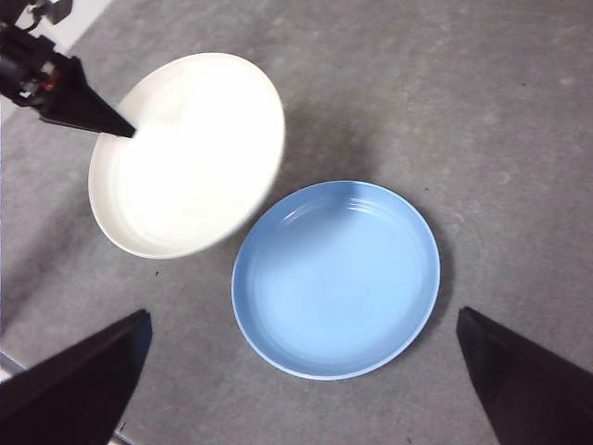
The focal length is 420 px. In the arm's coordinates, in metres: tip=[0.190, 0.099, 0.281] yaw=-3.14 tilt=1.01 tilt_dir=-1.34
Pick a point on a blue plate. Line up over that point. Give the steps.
Blue plate: pixel (335, 278)
Going straight down, the gripper lands at: (413, 440)
Offset right in the picture ≈ -0.053 m
Offset up in the picture ≈ 0.139 m
Picture right, in the arm's axes = (cos(yaw), sin(yaw)) = (cos(-3.14), sin(-3.14)) = (-1.000, -0.002)
Picture up, in the arm's axes = (-sin(yaw), cos(yaw)) = (0.002, -1.000)
Move = offset right · picture right + offset up · picture up = -0.053 · (-1.000, -0.002) + 0.139 · (0.002, -1.000) = (0.053, -0.139) m
Target = tip + move = (0.190, 0.099) + (0.053, -0.139) = (0.243, -0.040) m
Length of the move = √(0.053² + (-0.139)²) = 0.149 m
Already lined up (within 0.02 m)? 0.149 ≥ 0.02, so no
